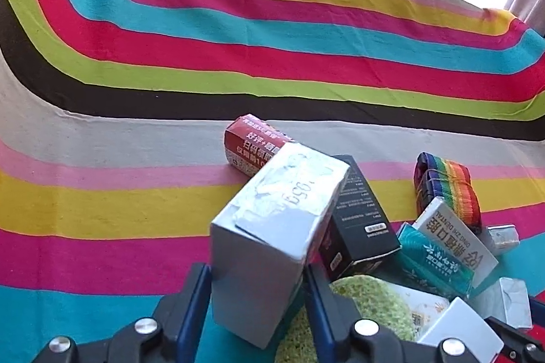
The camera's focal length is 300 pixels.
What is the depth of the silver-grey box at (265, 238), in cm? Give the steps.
Real size ≈ 3.4 cm
Endpoints: (217, 216), (307, 258)
Size in the image = √((307 - 217)² + (258 - 216)²) = 99 px
Depth = focal length × real size / size in the image = 300 × 3.4 / 99 = 10.3 cm
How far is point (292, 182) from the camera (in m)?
0.12
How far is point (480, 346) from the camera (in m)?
0.10
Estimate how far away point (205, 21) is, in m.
0.36
